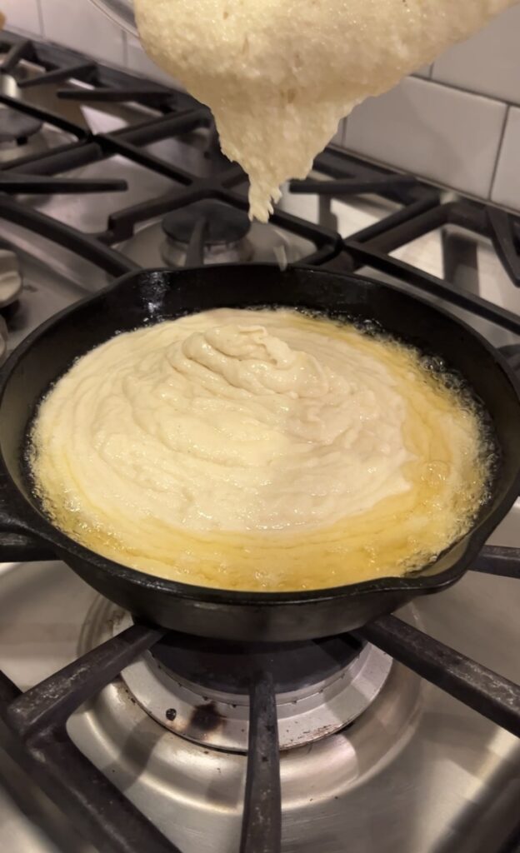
The z-distance from the camera to the burner cap at (253,656) is 55.3 cm.
Point (190,308) is more remote from the camera than the stove burner at (228,675) by 18.0 cm.
The vector from the burner cap at (253,656) to the stove burner at (228,675) has a length of 1.4 cm.
The Euclidean distance from point (205,274) to point (364,80) measures 19.7 cm.
In this image, the depth of point (307,498) is roughly 59.2 cm.
Of point (205,274) and point (364,80), the one in front from the camera's view is point (364,80).
